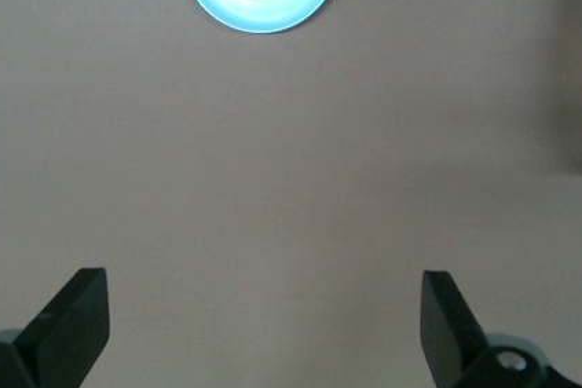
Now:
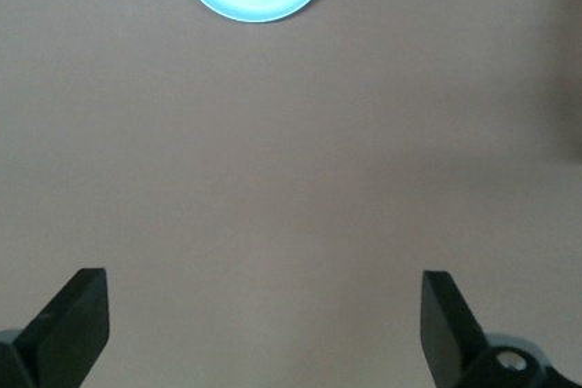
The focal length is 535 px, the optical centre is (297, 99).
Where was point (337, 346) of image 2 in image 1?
[337, 352]
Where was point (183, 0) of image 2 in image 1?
[190, 11]
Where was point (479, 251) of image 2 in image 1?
[477, 258]
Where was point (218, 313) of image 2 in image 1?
[219, 318]
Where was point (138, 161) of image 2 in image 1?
[143, 168]
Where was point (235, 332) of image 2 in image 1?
[237, 338]
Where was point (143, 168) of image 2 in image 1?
[148, 175]
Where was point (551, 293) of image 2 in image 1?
[547, 301]
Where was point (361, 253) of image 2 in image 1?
[361, 260]
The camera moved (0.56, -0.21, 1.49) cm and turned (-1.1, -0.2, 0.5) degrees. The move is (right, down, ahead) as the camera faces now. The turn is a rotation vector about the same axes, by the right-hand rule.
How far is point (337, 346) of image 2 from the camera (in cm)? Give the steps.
Same point in image 1: (337, 352)
Lens distortion: small
Without the rotation = (337, 352) rotated by (1.1, 0.2, -0.5) degrees = (341, 339)
Parallax in y = 339 - 346 = -7 px, too small to triangulate
Depth by eye ~ 67.9 cm
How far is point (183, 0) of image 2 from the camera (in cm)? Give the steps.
Same point in image 1: (190, 11)
Lens distortion: small
Without the rotation = (190, 11) rotated by (1.1, 0.2, -0.5) degrees = (191, 1)
Parallax in x = 191 - 183 = 8 px, too small to triangulate
Depth by eye ~ 63.3 cm
